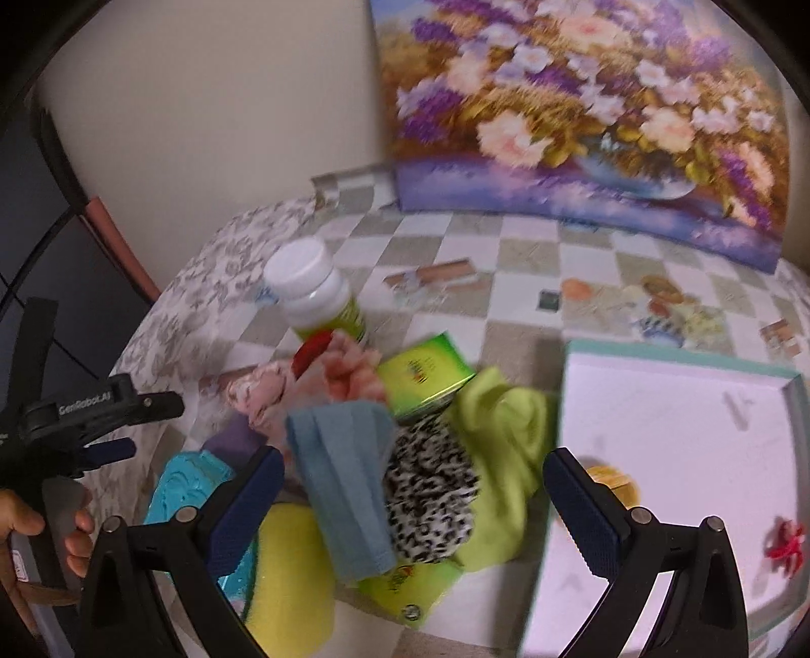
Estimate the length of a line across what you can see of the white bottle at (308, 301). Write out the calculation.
Actual span ≈ 5.4 cm
Endpoints: (283, 315), (346, 281)
Span in the image = √((346 - 283)² + (315 - 281)²) = 72 px
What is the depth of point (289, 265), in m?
0.199
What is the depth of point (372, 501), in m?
0.134
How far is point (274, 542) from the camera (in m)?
0.124
